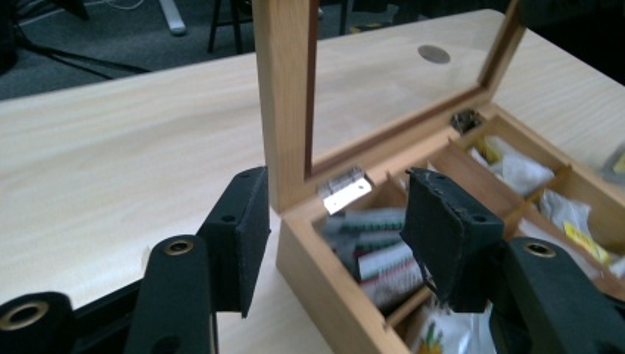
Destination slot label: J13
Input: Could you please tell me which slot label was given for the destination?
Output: Slot J13
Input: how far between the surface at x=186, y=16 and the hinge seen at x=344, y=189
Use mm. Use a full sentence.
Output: A straight line from the surface at x=186, y=16 to the hinge seen at x=344, y=189 would be 1771 mm long.
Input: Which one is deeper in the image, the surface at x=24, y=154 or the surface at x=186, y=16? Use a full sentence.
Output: Looking at the surface at x=186, y=16 and the surface at x=24, y=154, the one further back is the surface at x=186, y=16.
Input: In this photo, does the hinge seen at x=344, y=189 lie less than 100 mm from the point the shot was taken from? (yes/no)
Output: no
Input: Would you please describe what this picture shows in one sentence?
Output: A black two-fingered gripper is held over a light wooden table, near an open wooden box with a clear-paneled lid and compartments holding small packets.
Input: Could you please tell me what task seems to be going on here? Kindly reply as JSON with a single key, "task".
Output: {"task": "reaching toward an open wooden box of small packets, possibly to pick one up or to move the lid"}
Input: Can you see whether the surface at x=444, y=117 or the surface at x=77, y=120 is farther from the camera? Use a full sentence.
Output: Of the surface at x=444, y=117 and the surface at x=77, y=120, the one with the larger depth is the surface at x=77, y=120.
